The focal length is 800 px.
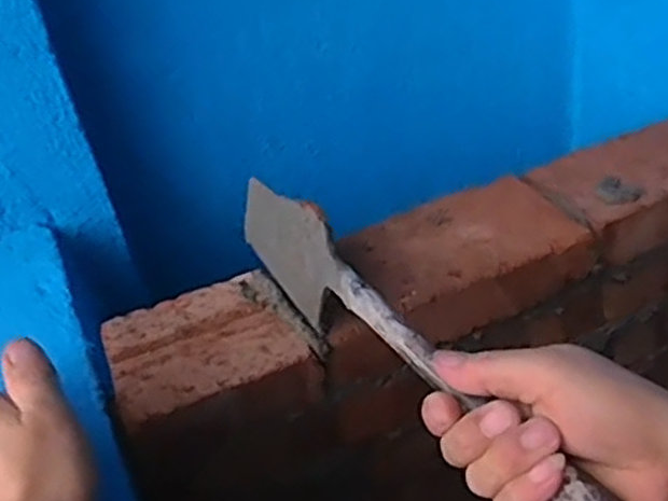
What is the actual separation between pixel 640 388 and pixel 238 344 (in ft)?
0.894

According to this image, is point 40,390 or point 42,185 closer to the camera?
point 40,390

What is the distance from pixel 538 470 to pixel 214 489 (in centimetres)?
70.9

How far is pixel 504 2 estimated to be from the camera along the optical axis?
0.839m

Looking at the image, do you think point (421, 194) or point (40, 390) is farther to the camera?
point (421, 194)

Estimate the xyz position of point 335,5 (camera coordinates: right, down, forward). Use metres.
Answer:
(0.002, -0.244, 0.795)

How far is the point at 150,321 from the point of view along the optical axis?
56.8 centimetres

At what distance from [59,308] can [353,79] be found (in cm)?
38.1

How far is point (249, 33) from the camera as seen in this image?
779mm

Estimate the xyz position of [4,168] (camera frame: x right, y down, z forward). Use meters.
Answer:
(-0.264, -0.067, 0.679)

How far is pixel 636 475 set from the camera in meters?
0.343

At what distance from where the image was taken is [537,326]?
601 millimetres

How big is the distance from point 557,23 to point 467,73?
0.390 ft

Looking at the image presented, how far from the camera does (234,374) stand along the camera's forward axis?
20.30 inches

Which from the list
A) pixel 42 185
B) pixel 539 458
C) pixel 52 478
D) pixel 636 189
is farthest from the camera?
pixel 42 185

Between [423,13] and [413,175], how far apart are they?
17.4 centimetres

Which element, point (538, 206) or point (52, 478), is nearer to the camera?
point (52, 478)

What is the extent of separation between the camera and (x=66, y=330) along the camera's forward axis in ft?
1.924

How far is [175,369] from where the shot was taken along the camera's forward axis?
52.3 centimetres

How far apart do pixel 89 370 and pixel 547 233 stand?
332 millimetres

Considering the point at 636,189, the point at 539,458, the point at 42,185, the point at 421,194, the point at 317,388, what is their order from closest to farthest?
the point at 539,458 → the point at 317,388 → the point at 636,189 → the point at 42,185 → the point at 421,194

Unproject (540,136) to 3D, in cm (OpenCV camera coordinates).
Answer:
(24.0, -13.3, 90.9)

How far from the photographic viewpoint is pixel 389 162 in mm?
871
